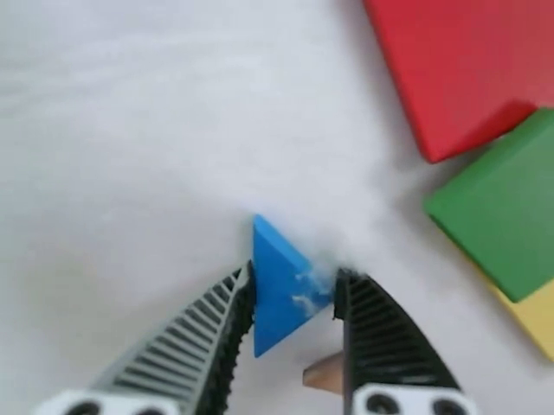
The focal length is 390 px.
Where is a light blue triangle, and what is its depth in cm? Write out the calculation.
Position in the image: (279, 297)
Endpoints: (256, 285), (333, 284)
Apparent size = sqrt((333 - 256)^2 + (285 - 284)^2) = 77 px
Physical size ≈ 2.3 cm
Depth = focal length * physical size / apparent size = 390 * 2.3 / 77 = 11.6 cm
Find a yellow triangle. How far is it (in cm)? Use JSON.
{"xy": [538, 322], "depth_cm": 11.4}
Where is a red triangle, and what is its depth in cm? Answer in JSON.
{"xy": [468, 69], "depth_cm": 9.1}
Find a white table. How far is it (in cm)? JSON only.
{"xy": [131, 129], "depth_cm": 10.1}
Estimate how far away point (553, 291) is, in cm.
11.0
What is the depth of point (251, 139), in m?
0.10
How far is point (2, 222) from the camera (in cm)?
11.2
